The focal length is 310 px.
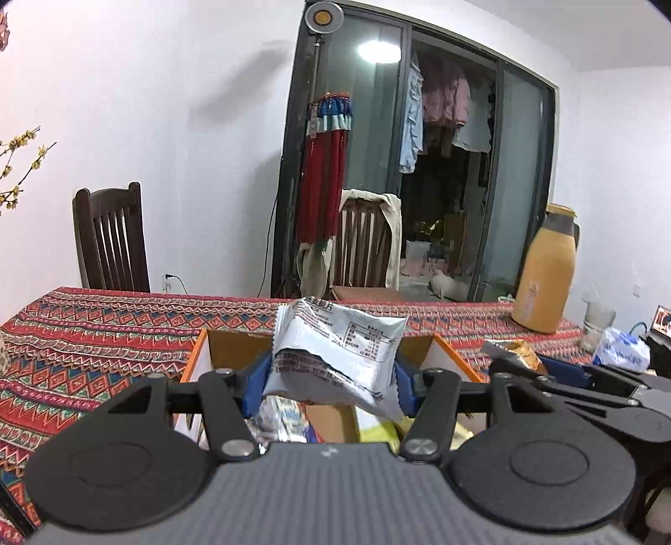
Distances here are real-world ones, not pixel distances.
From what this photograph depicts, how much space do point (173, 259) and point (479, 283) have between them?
235.9 centimetres

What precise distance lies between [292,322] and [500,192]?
2611 mm

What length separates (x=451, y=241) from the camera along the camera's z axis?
386.9 centimetres

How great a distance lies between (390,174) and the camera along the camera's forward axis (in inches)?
80.20

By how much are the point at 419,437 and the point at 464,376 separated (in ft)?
1.091

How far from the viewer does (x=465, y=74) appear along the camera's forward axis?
232.2 cm

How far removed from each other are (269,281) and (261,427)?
1.776 m

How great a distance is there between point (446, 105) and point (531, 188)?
1109mm

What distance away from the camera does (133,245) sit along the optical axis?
96.8 centimetres

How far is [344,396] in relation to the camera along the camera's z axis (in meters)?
0.132

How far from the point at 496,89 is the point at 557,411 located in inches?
110.76

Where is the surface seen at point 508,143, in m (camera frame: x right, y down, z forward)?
(1.456, -1.118, 2.108)

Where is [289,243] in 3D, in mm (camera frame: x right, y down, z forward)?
(-234, -206, 1773)

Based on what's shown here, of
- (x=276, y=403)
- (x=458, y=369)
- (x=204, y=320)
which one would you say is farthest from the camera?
(x=204, y=320)

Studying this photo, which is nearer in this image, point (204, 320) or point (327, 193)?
point (204, 320)

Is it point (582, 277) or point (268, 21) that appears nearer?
point (268, 21)

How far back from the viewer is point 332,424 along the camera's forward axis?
0.340m

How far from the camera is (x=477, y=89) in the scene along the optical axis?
243.0cm

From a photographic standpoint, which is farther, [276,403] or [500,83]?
[500,83]

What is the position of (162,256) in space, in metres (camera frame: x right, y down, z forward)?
(-0.847, -0.117, 1.420)

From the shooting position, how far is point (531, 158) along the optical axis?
2.203 meters

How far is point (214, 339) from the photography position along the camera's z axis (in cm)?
38.2

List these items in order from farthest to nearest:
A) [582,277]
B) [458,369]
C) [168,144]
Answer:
1. [582,277]
2. [168,144]
3. [458,369]
